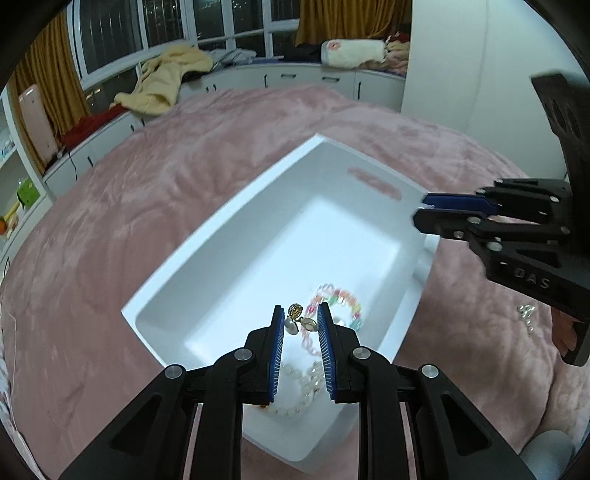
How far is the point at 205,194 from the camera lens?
1.101 ft

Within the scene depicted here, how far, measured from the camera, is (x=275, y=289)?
0.854ft

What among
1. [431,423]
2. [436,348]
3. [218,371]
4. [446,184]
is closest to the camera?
[431,423]

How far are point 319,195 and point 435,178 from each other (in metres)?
0.28

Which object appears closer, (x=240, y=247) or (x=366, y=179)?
(x=240, y=247)

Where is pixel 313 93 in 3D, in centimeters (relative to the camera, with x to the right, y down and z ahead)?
(4.8, -49.8, 57.2)

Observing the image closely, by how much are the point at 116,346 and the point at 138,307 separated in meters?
0.15

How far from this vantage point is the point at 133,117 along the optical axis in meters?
0.95

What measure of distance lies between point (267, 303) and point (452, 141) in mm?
665

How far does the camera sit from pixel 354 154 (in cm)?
24.9

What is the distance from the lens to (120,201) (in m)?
0.38

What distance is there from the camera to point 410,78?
794 mm

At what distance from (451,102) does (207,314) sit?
53.24 inches

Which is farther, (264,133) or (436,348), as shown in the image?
(264,133)

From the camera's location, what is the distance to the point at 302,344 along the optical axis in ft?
0.75

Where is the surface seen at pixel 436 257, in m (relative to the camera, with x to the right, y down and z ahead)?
(0.200, 0.004, 0.285)

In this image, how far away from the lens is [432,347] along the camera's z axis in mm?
213

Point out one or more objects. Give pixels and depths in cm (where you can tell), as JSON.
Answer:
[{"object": "pink blanket", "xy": [147, 184], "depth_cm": 39.1}, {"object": "white tray", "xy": [229, 221], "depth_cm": 18.9}, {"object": "bead bracelets", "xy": [339, 301]}]
